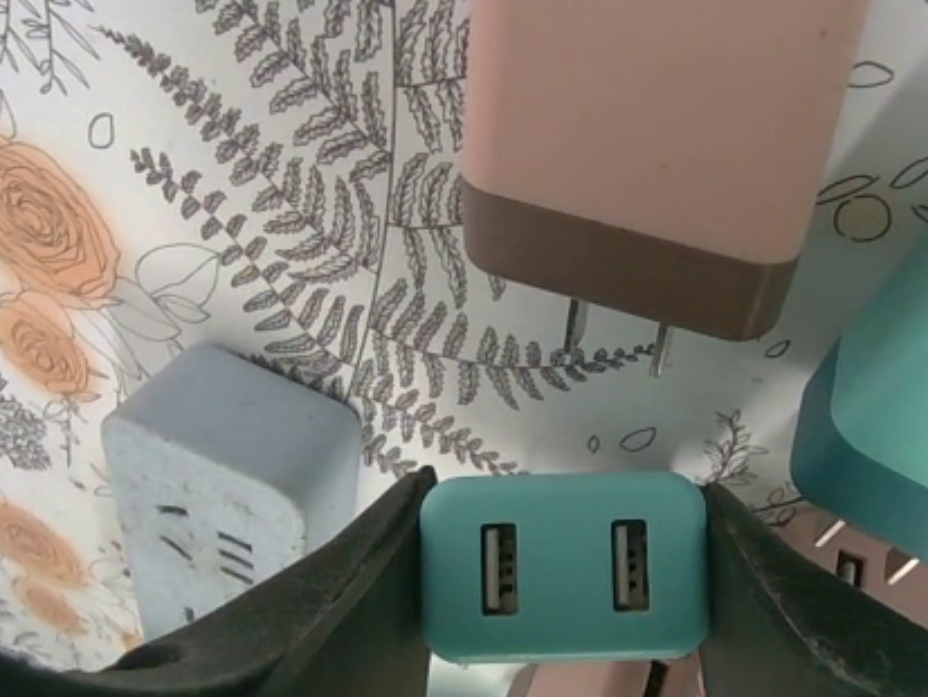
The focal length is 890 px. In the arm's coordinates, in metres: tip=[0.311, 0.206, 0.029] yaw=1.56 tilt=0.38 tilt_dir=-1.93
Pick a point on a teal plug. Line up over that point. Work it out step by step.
Teal plug: pixel (565, 572)
Spot straight below the gripper: (604, 431)
Offset right in the image ~ 0.008 m (as if seen from straight overhead; perspective puts the point's pixel left of the landing spot)
Offset up in the image ~ 0.013 m (as if seen from straight overhead; perspective puts the point's pixel below the landing spot)
Image right, in the arm's axes = (cos(yaw), sin(yaw)) = (cos(1.56), sin(1.56)) = (0.011, 1.000)
Image up, in the arm's axes = (-sin(yaw), cos(yaw)) = (-1.000, 0.011)
Move = offset right * image right + offset up * image up = 0.008 * (0.011, 1.000) + 0.013 * (-1.000, 0.011) = (-0.013, 0.008) m
Goal = tip + move = (0.311, 0.206) + (-0.013, 0.008) = (0.298, 0.214) m
Distance to move = sqrt((-0.013)**2 + 0.008**2) = 0.015 m
Already lined up (within 0.02 m)? 0.015 < 0.02, so yes
